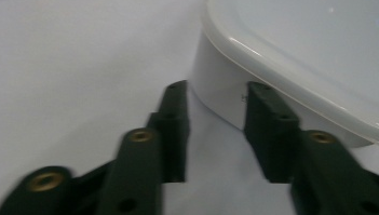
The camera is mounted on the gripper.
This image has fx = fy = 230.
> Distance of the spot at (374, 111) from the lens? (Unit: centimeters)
12.2 cm.
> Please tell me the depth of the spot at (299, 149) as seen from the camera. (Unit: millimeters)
73 mm.
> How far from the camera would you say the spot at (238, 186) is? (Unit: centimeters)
15.3 cm.
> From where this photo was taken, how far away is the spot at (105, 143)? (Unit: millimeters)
152 mm.
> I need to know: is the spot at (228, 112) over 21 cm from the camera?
No.
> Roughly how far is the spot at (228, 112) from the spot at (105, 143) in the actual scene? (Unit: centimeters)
8.5 cm.
